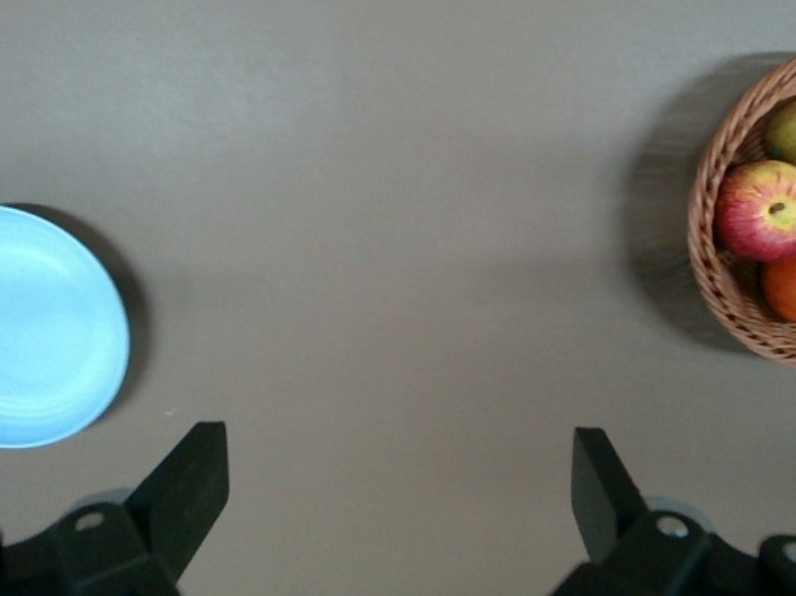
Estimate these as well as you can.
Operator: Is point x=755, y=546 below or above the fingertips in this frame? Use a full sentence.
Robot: In the frame, point x=755, y=546 is below the fingertips.
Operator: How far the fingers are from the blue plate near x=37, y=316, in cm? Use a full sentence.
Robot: The straight-line distance between the gripper tips and the blue plate near x=37, y=316 is 44cm.
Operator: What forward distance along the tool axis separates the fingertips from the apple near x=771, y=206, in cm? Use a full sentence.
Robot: The gripper's remaining advance to be level with the apple near x=771, y=206 is 25cm.
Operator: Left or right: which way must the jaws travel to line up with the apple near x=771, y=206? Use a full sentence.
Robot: With the gripper as reference, the apple near x=771, y=206 sits to the right.
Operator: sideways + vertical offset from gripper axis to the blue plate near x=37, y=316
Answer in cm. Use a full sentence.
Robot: Aligning the claw with the blue plate near x=37, y=316 in the end effector's frame takes 31cm left and 3cm down.
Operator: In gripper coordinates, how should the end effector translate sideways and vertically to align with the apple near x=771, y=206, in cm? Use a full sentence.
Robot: The sideways and vertical offset from the gripper's axis to the apple near x=771, y=206 is 24cm right and 6cm up.
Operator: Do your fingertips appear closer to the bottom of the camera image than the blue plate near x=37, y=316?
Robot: Yes.
